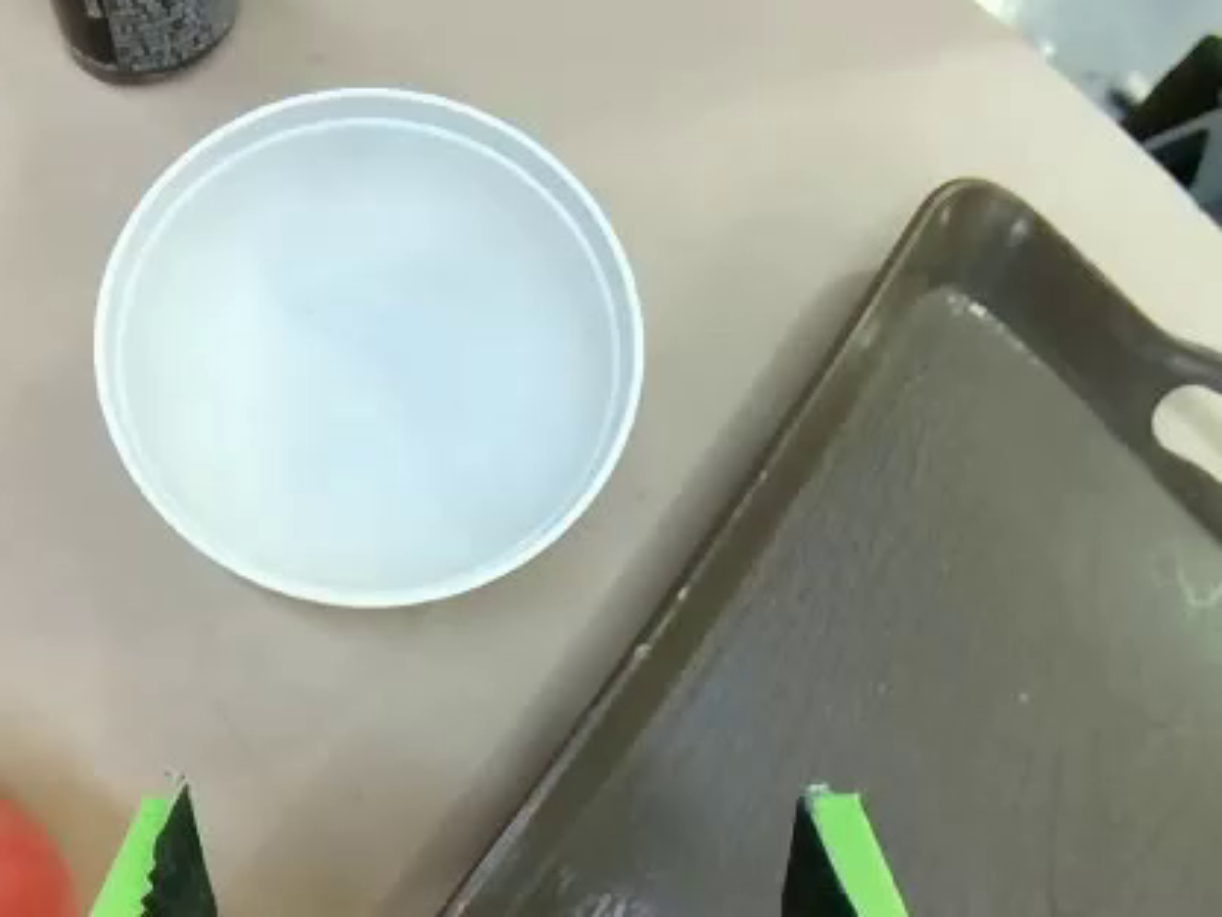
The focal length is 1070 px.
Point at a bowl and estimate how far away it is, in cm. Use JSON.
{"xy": [371, 351], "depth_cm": 25.9}
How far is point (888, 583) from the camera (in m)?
0.265
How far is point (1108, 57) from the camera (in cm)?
132.9
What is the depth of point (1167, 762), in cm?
26.7
